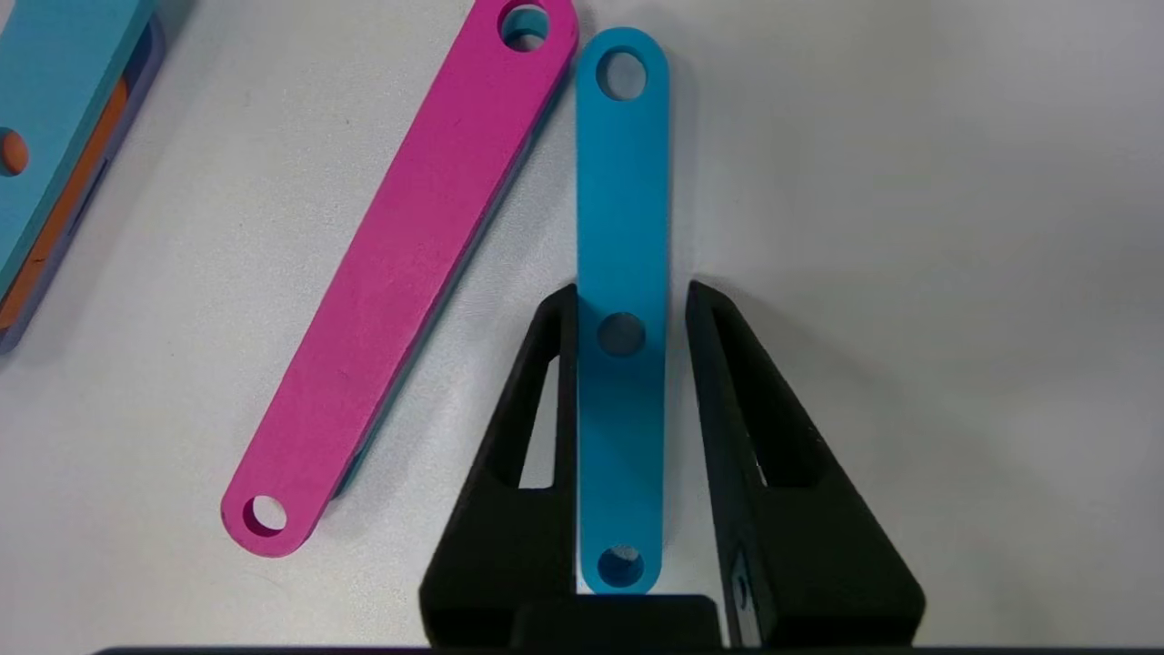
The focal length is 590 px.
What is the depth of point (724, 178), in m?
0.121
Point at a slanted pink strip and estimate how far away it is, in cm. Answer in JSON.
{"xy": [400, 282], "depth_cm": 11.7}
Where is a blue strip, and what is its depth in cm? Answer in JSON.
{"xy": [623, 200], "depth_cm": 11.7}
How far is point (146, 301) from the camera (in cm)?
12.8
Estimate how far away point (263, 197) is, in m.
0.124
